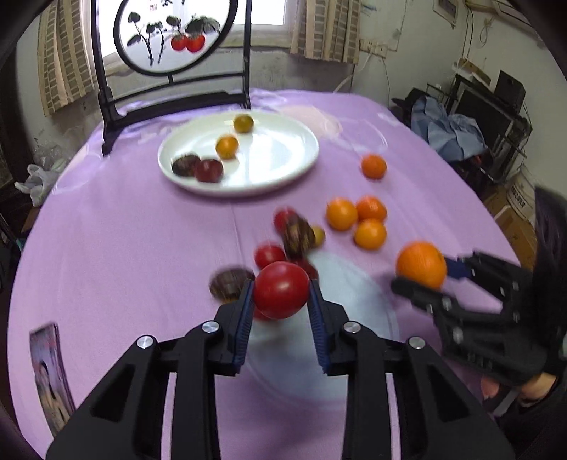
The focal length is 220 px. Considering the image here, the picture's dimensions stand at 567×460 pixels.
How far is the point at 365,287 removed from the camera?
214 mm

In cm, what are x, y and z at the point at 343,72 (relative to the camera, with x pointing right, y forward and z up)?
(34.5, 91.8, 88.4)

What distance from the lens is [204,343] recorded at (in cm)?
6.6

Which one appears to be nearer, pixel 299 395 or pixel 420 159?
pixel 299 395

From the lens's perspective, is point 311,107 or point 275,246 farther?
point 311,107

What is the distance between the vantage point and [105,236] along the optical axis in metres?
0.221

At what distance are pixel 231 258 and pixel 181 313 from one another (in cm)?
7.8

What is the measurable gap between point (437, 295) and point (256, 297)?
0.120 meters

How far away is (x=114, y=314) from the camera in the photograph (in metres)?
0.167

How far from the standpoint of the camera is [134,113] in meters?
0.372

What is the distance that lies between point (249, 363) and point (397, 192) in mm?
322

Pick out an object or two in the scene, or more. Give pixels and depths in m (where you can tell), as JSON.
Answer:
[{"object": "dark red fruit", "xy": [209, 171], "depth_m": 0.259}, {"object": "booklet", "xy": [50, 372]}, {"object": "white plate", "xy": [284, 170]}, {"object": "red tomato", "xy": [281, 289], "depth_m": 0.104}]

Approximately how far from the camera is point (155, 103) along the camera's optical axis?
38.1 cm

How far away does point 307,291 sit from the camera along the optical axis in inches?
4.34

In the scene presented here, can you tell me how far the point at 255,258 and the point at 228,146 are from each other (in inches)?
7.41

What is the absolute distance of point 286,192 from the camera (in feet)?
0.962

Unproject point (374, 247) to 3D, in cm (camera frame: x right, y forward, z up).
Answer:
(10.7, 23.1, -1.6)

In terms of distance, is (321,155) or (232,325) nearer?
(232,325)
